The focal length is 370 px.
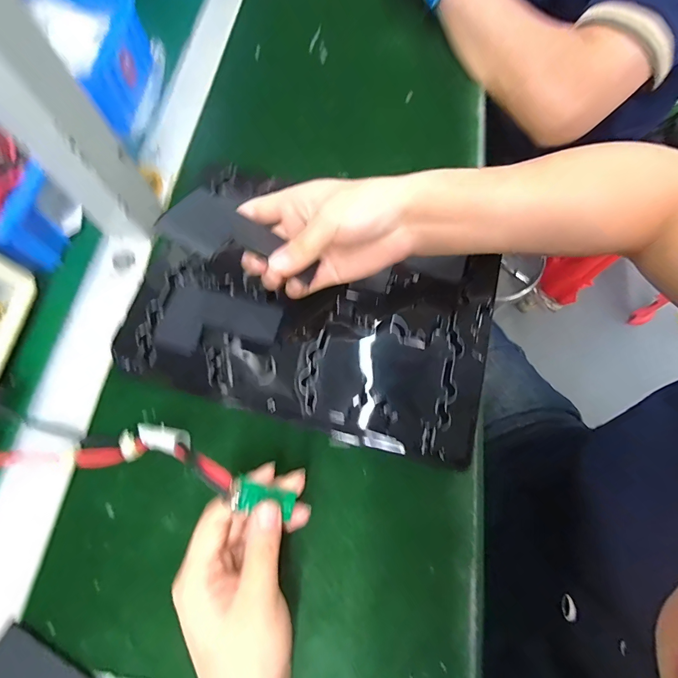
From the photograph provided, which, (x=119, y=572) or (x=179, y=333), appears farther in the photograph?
(x=179, y=333)

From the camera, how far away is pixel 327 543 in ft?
0.830

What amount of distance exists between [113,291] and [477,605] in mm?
373

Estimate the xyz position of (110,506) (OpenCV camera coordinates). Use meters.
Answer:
(-0.166, 0.122, 0.266)

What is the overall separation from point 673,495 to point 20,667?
0.398 m

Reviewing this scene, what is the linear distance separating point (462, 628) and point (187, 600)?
17.3 centimetres

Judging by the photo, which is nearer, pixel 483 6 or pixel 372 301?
pixel 372 301

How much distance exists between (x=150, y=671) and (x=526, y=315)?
1.154m

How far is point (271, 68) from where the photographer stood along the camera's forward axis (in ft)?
1.381

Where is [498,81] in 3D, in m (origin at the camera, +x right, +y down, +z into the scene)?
(0.170, -0.274, 0.390)

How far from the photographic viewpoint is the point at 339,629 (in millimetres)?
236

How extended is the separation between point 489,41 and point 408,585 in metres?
0.512

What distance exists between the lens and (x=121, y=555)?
0.256 metres

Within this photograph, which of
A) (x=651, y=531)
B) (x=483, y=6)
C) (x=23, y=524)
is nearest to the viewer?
(x=651, y=531)

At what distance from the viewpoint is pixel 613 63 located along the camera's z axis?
34.5cm

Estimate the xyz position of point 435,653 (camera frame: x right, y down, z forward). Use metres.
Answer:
(0.061, 0.200, 0.233)

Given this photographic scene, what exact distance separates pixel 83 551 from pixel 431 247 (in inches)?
12.91

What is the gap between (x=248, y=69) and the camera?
0.421m

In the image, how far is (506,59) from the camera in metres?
0.377

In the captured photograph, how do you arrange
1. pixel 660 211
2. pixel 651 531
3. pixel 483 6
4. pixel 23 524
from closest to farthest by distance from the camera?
pixel 651 531 < pixel 660 211 < pixel 23 524 < pixel 483 6

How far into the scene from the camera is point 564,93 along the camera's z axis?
358 millimetres

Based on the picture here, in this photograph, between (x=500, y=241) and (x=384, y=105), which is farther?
(x=384, y=105)

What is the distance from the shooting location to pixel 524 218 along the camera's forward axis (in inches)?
10.04
